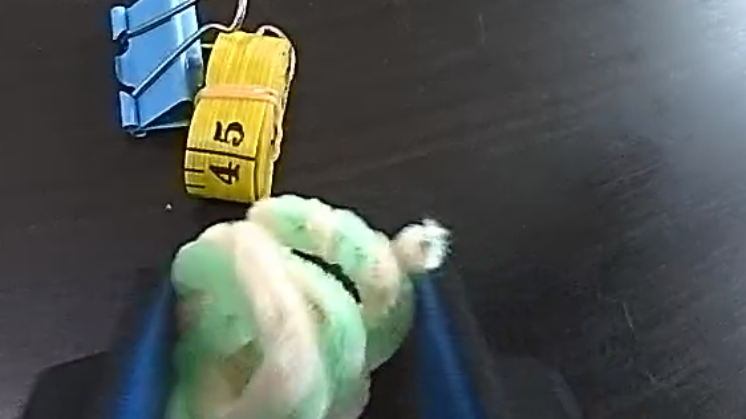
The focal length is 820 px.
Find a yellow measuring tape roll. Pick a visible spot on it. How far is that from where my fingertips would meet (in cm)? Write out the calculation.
Where the fingertips would meet: at (293, 309), depth ≈ 13.1 cm
Yellow measuring tape roll: at (236, 117), depth ≈ 13.0 cm
Ahead = object depth - fingertip depth = 13.0 - 13.1 = -0.1 cm
Right of the fingertips ≈ -0.9 cm
Down from the fingertips ≈ -3.1 cm
Distance = sqrt(ahead^2 + right^2 + down^2) = sqrt((-0.1)^2 + (-0.9)^2 + (-3.1)^2) = 3.2 cm
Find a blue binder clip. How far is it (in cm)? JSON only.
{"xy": [155, 33], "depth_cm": 14.6}
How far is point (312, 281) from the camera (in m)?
0.106
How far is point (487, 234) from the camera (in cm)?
14.5
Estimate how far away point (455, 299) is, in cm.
10.8
